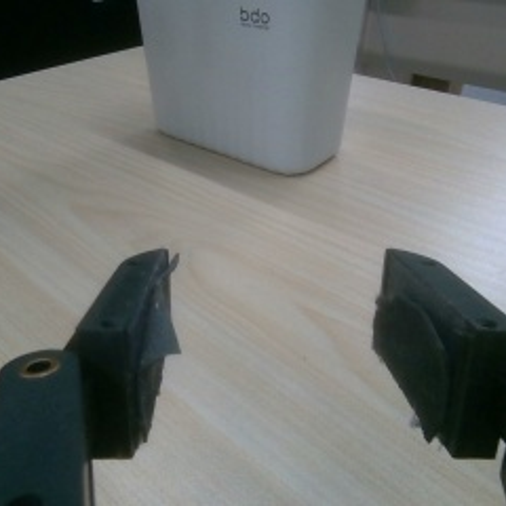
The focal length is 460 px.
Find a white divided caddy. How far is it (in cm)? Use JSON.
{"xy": [251, 57], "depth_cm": 26.6}
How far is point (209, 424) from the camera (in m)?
0.161
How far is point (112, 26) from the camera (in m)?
0.686
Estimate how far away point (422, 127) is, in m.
0.369
